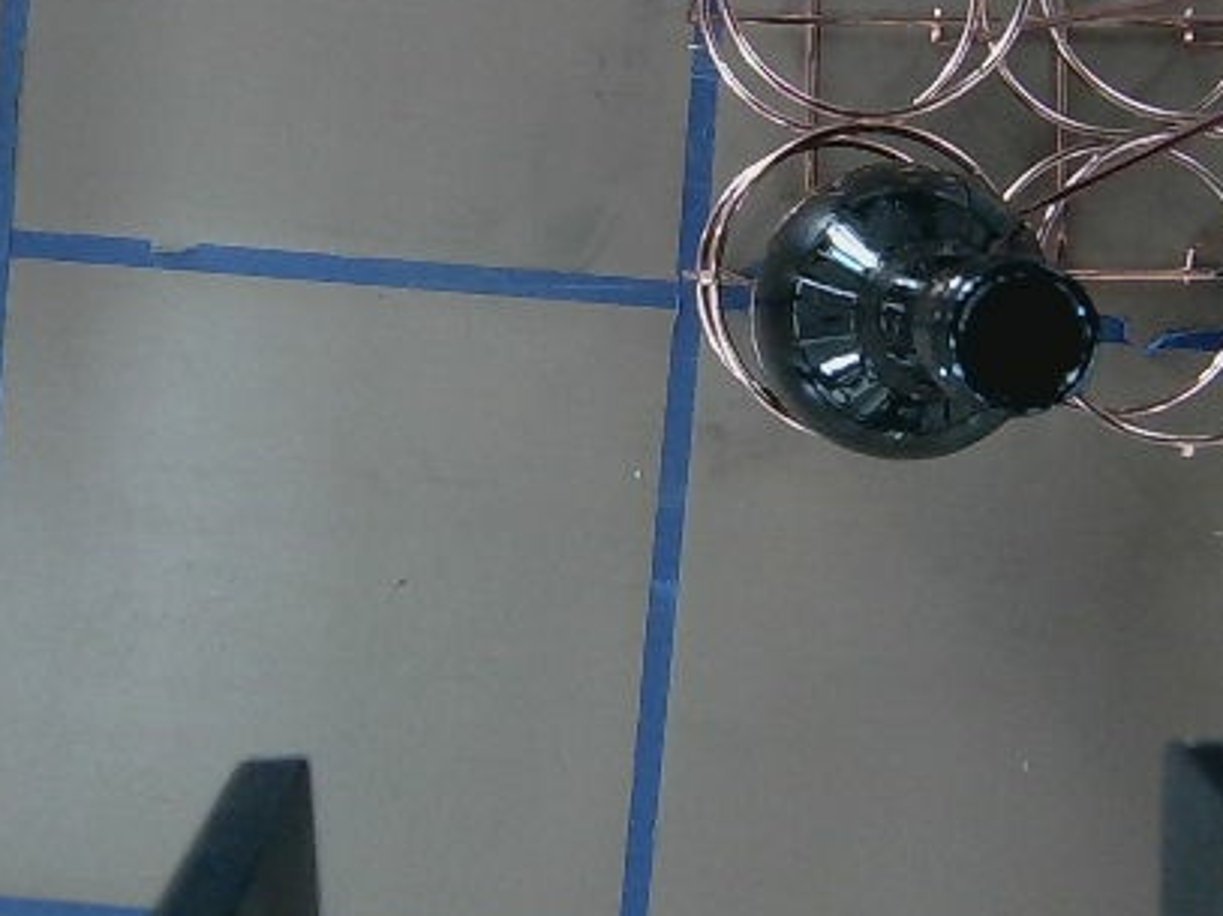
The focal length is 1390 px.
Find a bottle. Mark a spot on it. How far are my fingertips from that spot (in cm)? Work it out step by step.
Where the fingertips would meet: pixel (731, 780), depth: about 16.0 cm
Bottle: pixel (914, 325), depth: about 26.8 cm
Ahead = object depth - fingertip depth = 26.8 - 16.0 = 10.8 cm
Right of the fingertips: about 4.3 cm
Down from the fingertips: about -4.7 cm
Straight-line distance = sqrt(ahead^2 + right^2 + down^2) = sqrt(10.8^2 + 4.3^2 + (-4.7)^2) = 12.5 cm
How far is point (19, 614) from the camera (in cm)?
49.2
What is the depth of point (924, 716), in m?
0.493
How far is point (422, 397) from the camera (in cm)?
49.0
